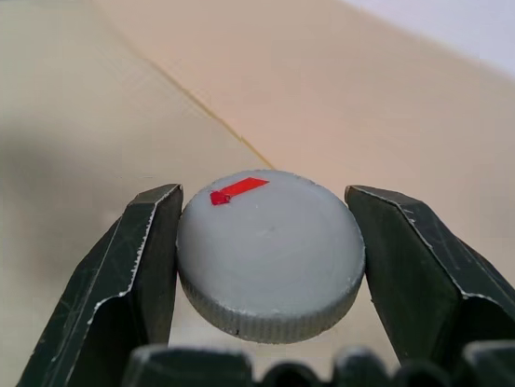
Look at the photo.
width (the lid): 43 millimetres
